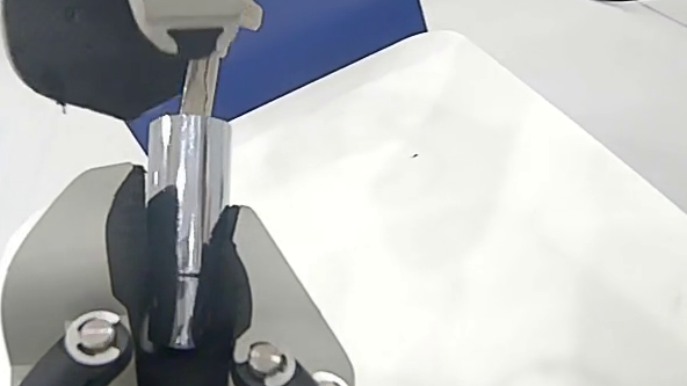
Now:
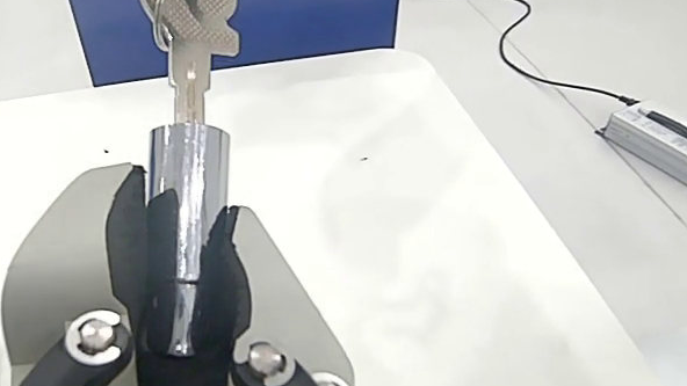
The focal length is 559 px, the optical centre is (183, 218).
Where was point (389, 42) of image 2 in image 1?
[420, 26]
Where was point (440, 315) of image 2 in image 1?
[525, 299]
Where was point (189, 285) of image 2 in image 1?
moved
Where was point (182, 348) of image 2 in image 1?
moved
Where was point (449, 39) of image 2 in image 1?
out of view
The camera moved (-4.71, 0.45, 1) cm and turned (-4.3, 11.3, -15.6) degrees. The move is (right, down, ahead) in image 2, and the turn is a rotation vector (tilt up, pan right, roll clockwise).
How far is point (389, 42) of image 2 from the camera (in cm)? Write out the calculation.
In image 1: (420, 26)
Lens distortion: small
With the camera's turn undone = (420, 26) rotated by (4.3, -11.3, 15.6) degrees = (349, 47)
Disparity in x = 349 − 389 = -40 px
Pixels from centre = 349 − 183 = 166 px
Depth = (focal length × move right − pixels from centre × move ahead) ÷ disparity = (559 × (-4.71) − 166 × 1) ÷ (-40) = (-2632.89 − 166) ÷ (-40) = -2798.89 ÷ (-40) = 70.0 cm
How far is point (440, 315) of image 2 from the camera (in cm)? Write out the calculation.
In image 1: (525, 299)
Lens distortion: too large to triangulate
Estimated depth ≈ 37.1 cm
